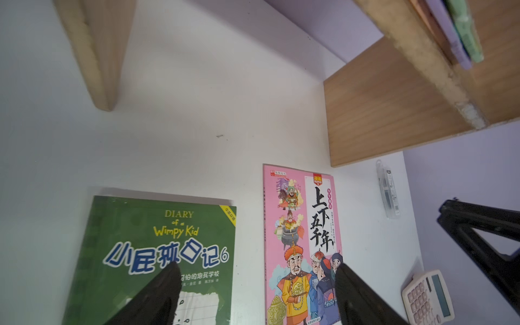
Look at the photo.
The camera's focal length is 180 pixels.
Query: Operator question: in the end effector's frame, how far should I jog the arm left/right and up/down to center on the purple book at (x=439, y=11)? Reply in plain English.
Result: In the end effector's frame, pointing the fingers straight at the purple book at (x=439, y=11) calls for a shift of 0.101 meters to the right and 0.114 meters up.
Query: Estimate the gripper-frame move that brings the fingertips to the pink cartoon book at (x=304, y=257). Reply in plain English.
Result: In the end effector's own frame, reaching the pink cartoon book at (x=304, y=257) takes a move of 0.076 meters to the right, 0.173 meters down and 0.141 meters forward.
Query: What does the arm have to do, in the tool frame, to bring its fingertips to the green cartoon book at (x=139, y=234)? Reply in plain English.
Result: The TCP reaches the green cartoon book at (x=139, y=234) after a tool-frame translation of 0.119 meters to the left, 0.051 meters down and 0.072 meters forward.
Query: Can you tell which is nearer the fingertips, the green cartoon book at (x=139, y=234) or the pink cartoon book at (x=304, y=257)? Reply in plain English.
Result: Comparing distances from the fingertips to the green cartoon book at (x=139, y=234) and to the pink cartoon book at (x=304, y=257), the shorter one belongs to the green cartoon book.
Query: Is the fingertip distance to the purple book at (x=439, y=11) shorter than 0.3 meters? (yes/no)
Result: yes
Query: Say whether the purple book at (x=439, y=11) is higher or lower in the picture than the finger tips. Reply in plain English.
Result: The purple book at (x=439, y=11) is higher in the picture.
